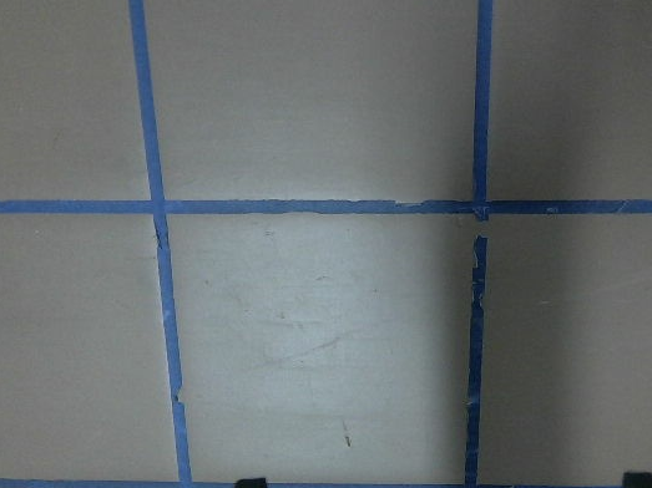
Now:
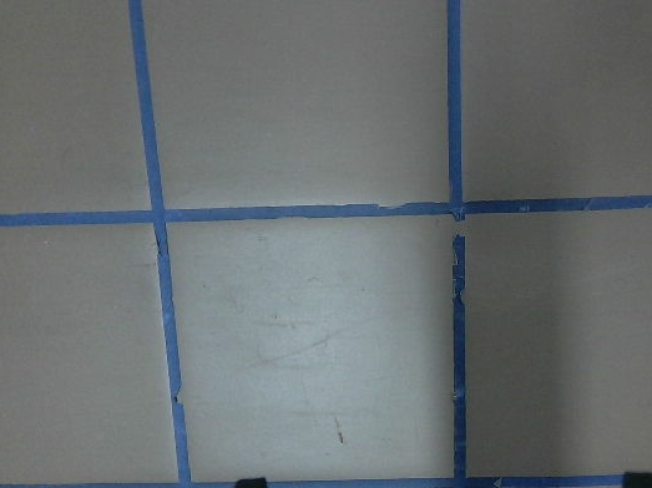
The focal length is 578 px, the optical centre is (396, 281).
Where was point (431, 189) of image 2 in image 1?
[453, 187]
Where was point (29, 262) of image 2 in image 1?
[20, 251]
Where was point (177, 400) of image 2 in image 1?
[178, 399]
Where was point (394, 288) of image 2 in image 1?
[409, 290]
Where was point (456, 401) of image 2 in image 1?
[470, 408]
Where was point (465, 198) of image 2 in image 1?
[489, 197]
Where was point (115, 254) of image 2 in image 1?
[112, 246]
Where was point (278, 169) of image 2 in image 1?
[288, 160]
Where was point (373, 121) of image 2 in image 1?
[392, 110]
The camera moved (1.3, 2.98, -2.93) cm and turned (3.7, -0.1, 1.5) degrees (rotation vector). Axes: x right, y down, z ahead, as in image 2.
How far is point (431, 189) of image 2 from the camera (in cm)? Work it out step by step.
Same point in image 1: (453, 187)
Lens distortion: small
Corrected for the turn = (453, 187) rotated by (-3.7, 0.1, -1.5) degrees = (452, 223)
Shift in y = 223 - 189 = 34 px
Pixels from centre = 223 - 281 = -58 px
Depth = (focal length · move down - pixels from centre · move ahead) / shift = (578 · 2.98 - (-58) · (-2.93)) / 34 = (1722.44 - 169.94) / 34 = 1552.5 / 34 = 45.7 cm
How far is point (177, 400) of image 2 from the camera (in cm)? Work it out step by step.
Same point in image 1: (178, 399)
Lens distortion: small
Corrected for the turn = (178, 399) rotated by (-3.7, 0.1, -1.5) degrees = (179, 444)
Shift in y = 444 - 400 = 44 px
Pixels from centre = 444 - 281 = 163 px
Depth = (focal length · move down - pixels from centre · move ahead) / shift = (578 · 2.98 - 163 · (-2.93)) / 44 = (1722.44 - (-477.59)) / 44 = 2200.03 / 44 = 50.0 cm
